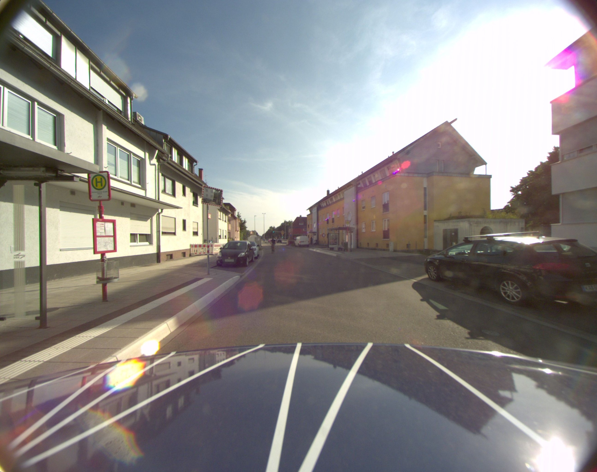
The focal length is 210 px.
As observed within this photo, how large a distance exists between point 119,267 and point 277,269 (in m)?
7.21

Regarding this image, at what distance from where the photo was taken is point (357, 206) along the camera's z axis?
1117 inches

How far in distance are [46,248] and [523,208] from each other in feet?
121

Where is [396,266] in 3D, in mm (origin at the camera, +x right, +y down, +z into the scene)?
(5227, 1518, 11268)

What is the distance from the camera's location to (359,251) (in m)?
22.5

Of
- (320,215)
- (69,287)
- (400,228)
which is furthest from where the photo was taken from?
(320,215)

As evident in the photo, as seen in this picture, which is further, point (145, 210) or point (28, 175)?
point (145, 210)

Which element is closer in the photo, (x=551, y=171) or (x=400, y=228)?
(x=551, y=171)

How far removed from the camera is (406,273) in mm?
9395

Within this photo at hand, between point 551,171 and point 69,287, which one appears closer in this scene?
point 69,287

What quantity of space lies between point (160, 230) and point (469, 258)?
51.3 feet

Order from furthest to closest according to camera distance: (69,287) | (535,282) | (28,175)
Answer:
(69,287) → (535,282) → (28,175)

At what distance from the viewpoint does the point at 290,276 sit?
9331 millimetres

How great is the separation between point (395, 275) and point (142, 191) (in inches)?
506

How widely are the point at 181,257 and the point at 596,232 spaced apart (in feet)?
72.2

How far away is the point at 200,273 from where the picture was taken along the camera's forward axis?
944 centimetres

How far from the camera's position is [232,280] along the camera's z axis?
26.4 feet

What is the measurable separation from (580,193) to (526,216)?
19039 millimetres

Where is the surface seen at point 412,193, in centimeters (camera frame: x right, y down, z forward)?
(1106, -440, 2050)

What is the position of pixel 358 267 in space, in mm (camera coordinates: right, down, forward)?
(3218, 1595, 11376)

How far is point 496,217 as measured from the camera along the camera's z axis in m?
17.8

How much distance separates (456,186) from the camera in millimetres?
20558

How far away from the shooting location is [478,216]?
17565 millimetres
